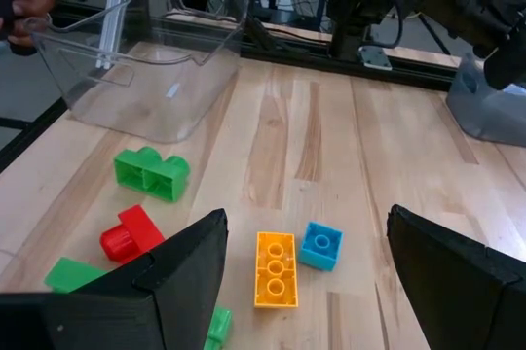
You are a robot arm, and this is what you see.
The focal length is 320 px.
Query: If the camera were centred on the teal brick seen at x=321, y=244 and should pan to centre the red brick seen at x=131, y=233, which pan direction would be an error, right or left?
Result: Right
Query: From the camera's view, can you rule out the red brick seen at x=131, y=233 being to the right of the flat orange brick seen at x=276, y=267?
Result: Yes
